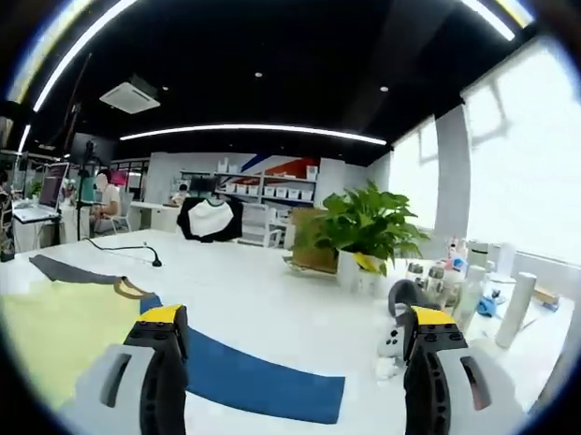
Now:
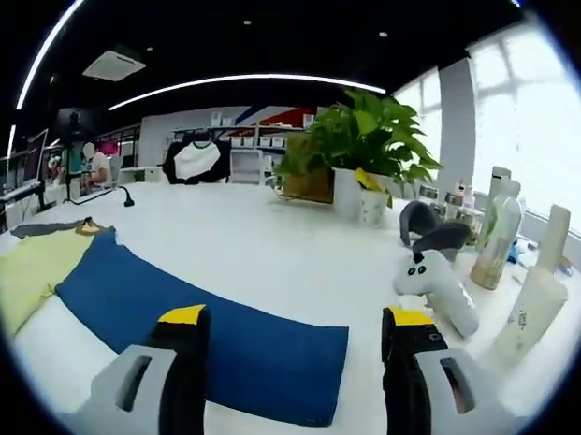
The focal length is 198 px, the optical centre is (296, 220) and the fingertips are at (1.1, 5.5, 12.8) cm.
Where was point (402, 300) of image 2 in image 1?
[380, 361]
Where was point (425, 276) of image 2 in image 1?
[396, 346]
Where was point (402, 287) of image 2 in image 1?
[382, 351]
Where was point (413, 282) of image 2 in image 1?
[388, 348]
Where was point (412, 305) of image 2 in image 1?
[386, 364]
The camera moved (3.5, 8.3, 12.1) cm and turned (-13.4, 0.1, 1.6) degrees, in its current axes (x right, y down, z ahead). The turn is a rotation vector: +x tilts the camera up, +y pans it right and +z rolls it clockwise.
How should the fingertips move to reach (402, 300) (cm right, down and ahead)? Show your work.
Match in image 1: (380, 361)
Lens distortion: too large to triangulate
Depth ≈ 17.0 cm
Right of the camera ≈ 11.0 cm
Down from the camera ≈ 8.3 cm
From the fingertips = (right, down, depth) - fingertips = (11.0, 8.3, 17.0) - (1.1, 5.5, 12.8) = (9.9, 2.8, 4.2) cm
If I closed now, would that point be between the fingertips? no
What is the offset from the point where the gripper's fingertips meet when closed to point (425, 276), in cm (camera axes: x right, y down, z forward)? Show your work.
Match in image 1: (396, 346)
Lens distortion: too large to triangulate
Depth ≈ 17.4 cm
Right of the camera ≈ 13.9 cm
Down from the camera ≈ 6.1 cm
From the fingertips = (right, down, depth) - fingertips = (13.9, 6.1, 17.4) - (1.1, 5.5, 12.8) = (12.8, 0.6, 4.6) cm
If I closed now, would that point be between the fingertips? no
